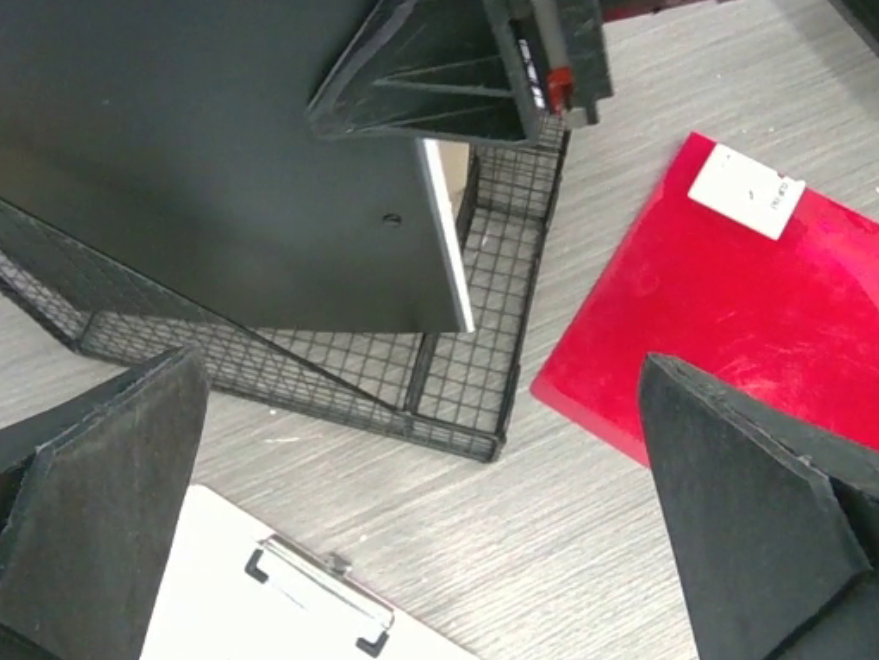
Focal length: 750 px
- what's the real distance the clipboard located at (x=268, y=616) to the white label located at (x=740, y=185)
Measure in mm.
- 443 millimetres
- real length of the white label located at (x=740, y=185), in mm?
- 72 millimetres
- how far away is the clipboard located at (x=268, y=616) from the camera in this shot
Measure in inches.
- 17.2 inches
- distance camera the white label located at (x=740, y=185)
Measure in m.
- 0.561 metres
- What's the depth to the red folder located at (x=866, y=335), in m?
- 0.515 metres
